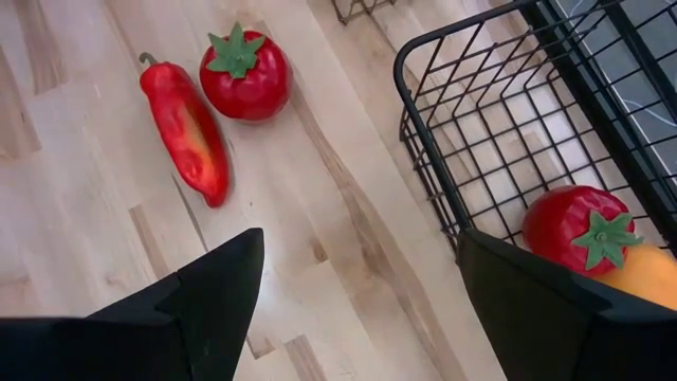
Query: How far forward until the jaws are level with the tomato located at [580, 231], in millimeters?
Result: 116 mm.
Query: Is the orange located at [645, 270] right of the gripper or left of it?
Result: Right.
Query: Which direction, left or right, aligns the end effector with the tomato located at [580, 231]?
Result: Right.
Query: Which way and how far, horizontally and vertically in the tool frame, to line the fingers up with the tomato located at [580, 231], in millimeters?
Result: Right 159 mm, down 56 mm.
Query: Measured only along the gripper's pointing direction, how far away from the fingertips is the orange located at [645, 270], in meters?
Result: 0.108 m.
